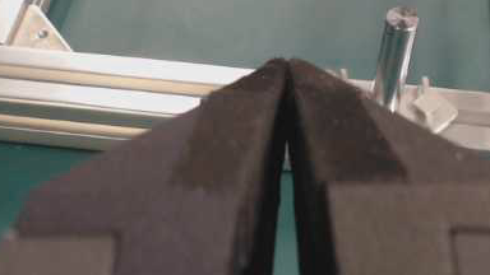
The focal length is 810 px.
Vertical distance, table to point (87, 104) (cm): 2.5
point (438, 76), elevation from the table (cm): 0.0
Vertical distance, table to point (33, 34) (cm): 2.1
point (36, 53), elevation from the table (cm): 2.9
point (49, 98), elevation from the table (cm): 2.6
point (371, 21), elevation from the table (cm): 0.0
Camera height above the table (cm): 28.5
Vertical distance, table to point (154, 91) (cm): 1.9
